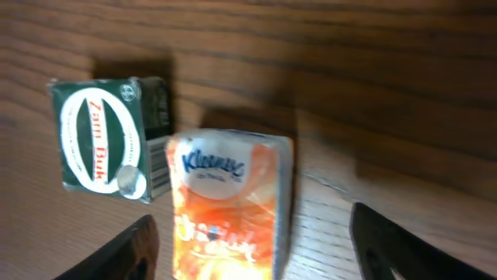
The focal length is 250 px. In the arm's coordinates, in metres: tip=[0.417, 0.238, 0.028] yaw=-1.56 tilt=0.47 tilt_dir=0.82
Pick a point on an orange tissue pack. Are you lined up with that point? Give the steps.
Orange tissue pack: pixel (232, 203)
Going straight down, the gripper lands at: (252, 224)
Offset right in the picture ≈ -0.008 m
Offset up in the picture ≈ 0.008 m
Picture right, in the arm's axes = (cos(yaw), sin(yaw)) = (cos(-1.56), sin(-1.56)) = (0.011, -1.000)
Picture up, in the arm's axes = (-sin(yaw), cos(yaw)) = (1.000, 0.011)
Move = offset right * picture right + offset up * picture up = -0.008 * (0.011, -1.000) + 0.008 * (1.000, 0.011) = (0.008, 0.008) m
Target = tip + move = (0.417, 0.238) + (0.008, 0.008) = (0.425, 0.246) m
Distance to move = sqrt(0.008^2 + 0.008^2) = 0.011 m
Lined up (within 0.02 m)? 0.011 < 0.02, so yes
